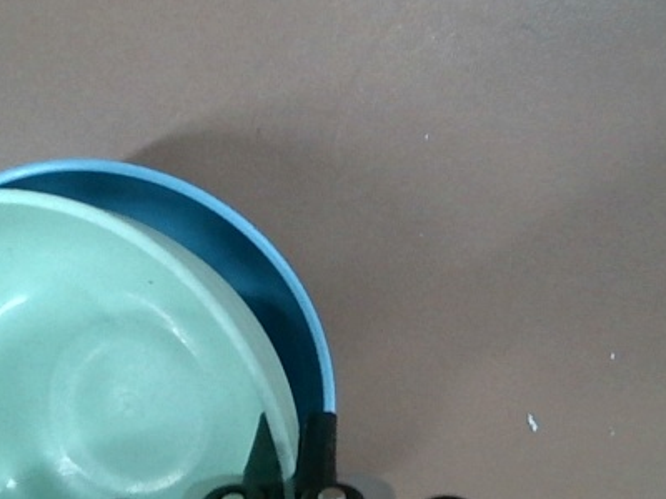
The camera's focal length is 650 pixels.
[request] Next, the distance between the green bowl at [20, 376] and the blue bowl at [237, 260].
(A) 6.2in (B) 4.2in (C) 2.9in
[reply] (C) 2.9in
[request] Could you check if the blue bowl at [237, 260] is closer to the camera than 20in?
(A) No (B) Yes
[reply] (B) Yes
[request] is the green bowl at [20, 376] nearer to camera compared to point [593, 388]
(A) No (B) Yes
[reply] (B) Yes
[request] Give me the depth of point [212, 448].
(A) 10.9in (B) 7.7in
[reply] (B) 7.7in
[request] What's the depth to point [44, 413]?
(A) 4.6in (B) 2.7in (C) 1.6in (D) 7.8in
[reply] (D) 7.8in
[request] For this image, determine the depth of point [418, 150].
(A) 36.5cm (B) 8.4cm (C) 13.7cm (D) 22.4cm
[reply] (D) 22.4cm
